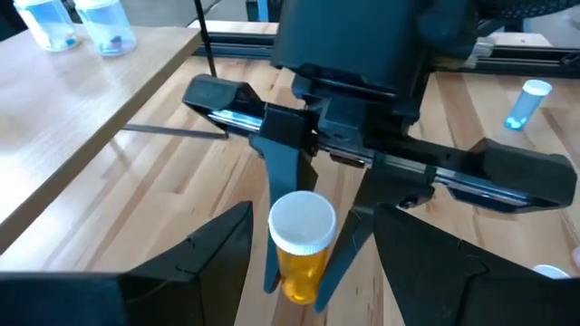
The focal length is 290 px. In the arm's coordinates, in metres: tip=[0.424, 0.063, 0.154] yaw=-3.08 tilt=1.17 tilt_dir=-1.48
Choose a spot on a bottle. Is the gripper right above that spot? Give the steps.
Bottle: at (302, 244)
Going straight down, the gripper lands at: (318, 225)
Error right in the image ≈ -0.007 m
Error up in the image ≈ -0.008 m
Image right, in the arm's axes = (cos(yaw), sin(yaw)) = (cos(-3.08), sin(-3.08)) = (-0.998, -0.062)
Image up, in the arm's axes = (-sin(yaw), cos(yaw)) = (0.062, -0.998)
Move = error right * image right + error up * image up = -0.007 * (-0.998, -0.062) + (-0.008) * (0.062, -0.998) = (0.006, 0.008) m
Target = tip + move = (0.424, 0.063) + (0.006, 0.008) = (0.430, 0.071) m
Distance to move = sqrt(0.006^2 + 0.008^2) = 0.010 m
Lined up (within 0.02 m)? 0.010 < 0.02, so yes
